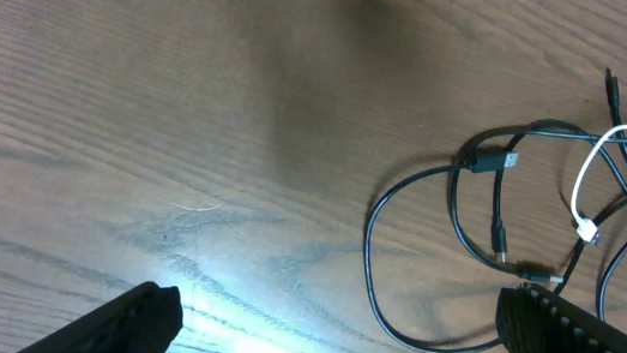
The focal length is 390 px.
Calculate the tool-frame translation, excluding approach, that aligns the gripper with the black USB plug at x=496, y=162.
Right 12.6cm; down 6.3cm
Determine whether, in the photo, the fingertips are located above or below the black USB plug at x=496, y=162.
Below
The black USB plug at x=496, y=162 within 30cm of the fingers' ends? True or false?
True
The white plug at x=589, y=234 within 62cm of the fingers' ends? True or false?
True
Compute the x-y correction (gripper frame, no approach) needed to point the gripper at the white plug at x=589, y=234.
Right 21.2cm; down 12.4cm
